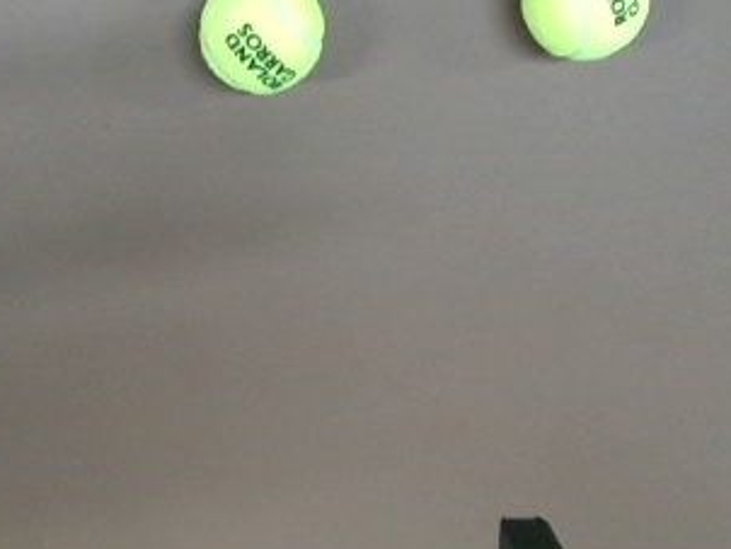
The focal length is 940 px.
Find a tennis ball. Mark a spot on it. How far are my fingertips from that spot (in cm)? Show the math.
Where the fingertips would meet: at (224, 537), depth ≈ 16.4 cm
Tennis ball: at (262, 22), depth ≈ 48.9 cm
Forward = object depth − fingertip depth = 48.9 − 16.4 = 32.5 cm
Right of the fingertips ≈ -0.1 cm
Down from the fingertips ≈ -15.1 cm
Distance = √(forward² + right² + down²) = √(32.5² + (-0.1)² + (-15.1)²) = 35.8 cm
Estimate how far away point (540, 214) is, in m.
0.59
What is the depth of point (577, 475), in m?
0.65
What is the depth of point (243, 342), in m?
0.61
